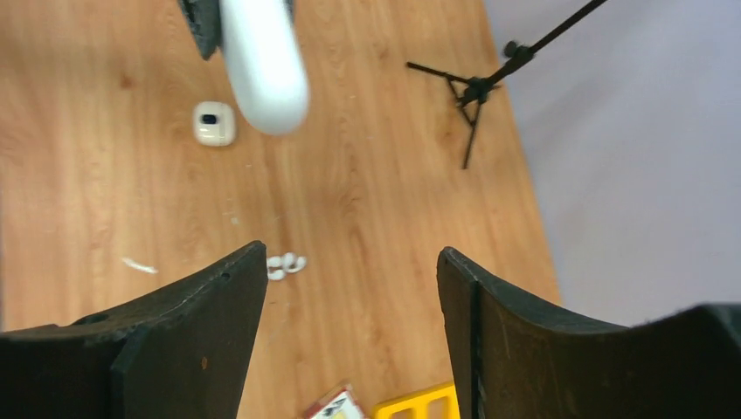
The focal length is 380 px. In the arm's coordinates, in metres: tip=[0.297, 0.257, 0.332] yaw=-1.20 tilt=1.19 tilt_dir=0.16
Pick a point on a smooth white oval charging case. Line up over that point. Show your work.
Smooth white oval charging case: pixel (266, 72)
Where the gripper would land: (236, 290)
Error right in the picture ≈ -0.040 m (measured parallel to the ground, though from here the point appears right of the landing spot)
Error up in the picture ≈ 0.063 m
Picture right, in the arm's axes = (cos(yaw), sin(yaw)) = (cos(-1.20), sin(-1.20)) = (0.362, -0.932)
Picture up, in the arm's axes = (-sin(yaw), cos(yaw)) = (0.932, 0.362)
Move = error right × picture right + error up × picture up = -0.040 × (0.362, -0.932) + 0.063 × (0.932, 0.362) = (0.044, 0.060) m
Goal = tip + move = (0.297, 0.257) + (0.044, 0.060) = (0.341, 0.317) m
Length of the move = √(0.044² + 0.060²) = 0.074 m
Already lined up (within 0.02 m)? 0.074 ≥ 0.02, so no
